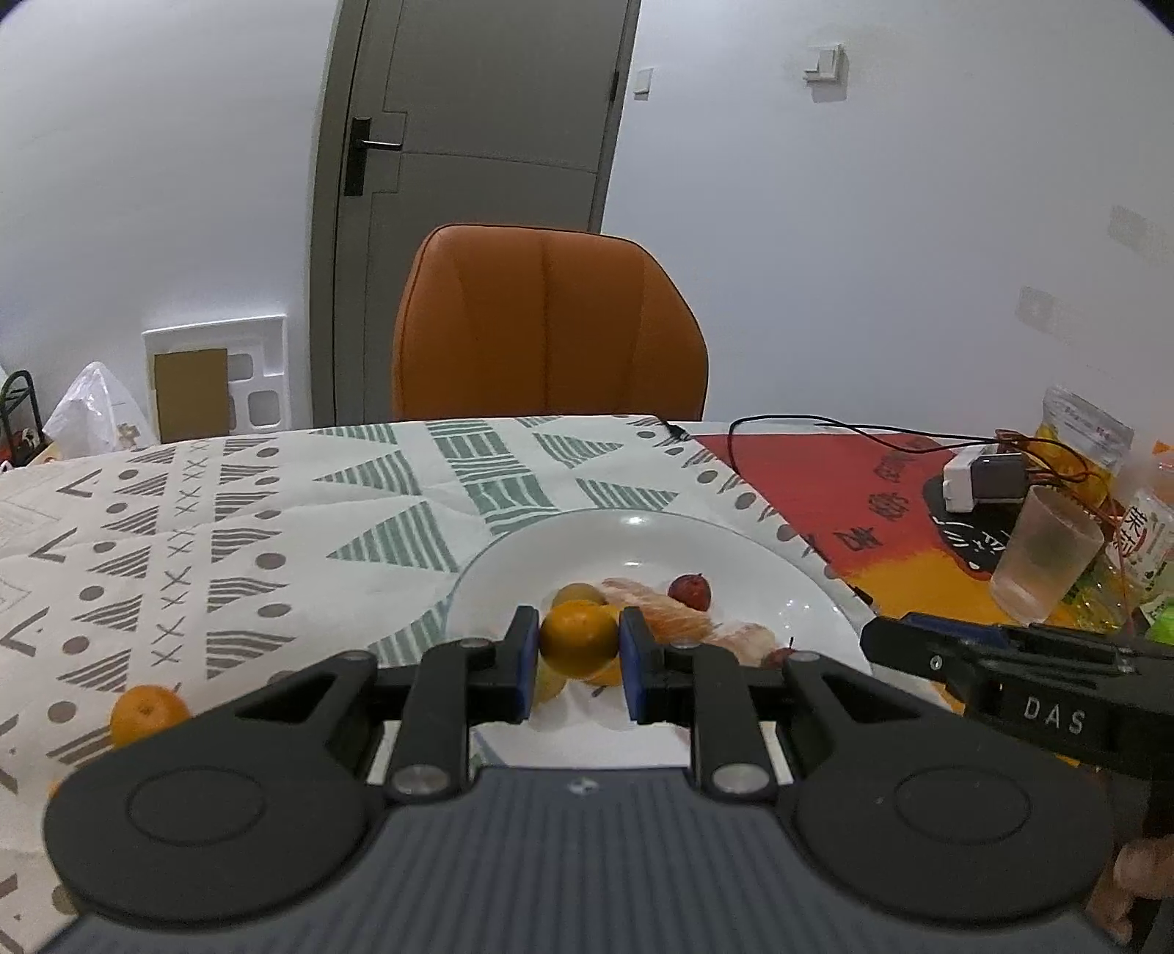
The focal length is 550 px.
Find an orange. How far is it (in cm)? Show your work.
Location: (578, 637)
Opposite edges: (578, 678), (580, 599)
Size in pixels = √((580 − 578)² + (678 − 599)²) = 79 px
True size ≈ 2.0 cm
Depth = focal length × true size / size in pixels = 550 × 2.0 / 79 = 13.9 cm
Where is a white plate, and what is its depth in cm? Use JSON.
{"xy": [661, 536], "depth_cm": 31.7}
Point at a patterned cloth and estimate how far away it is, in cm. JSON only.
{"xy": [221, 529], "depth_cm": 29.1}
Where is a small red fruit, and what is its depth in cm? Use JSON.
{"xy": [690, 589], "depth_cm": 29.1}
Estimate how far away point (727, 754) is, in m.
0.065
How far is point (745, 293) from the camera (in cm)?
111.8
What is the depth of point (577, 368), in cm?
78.4
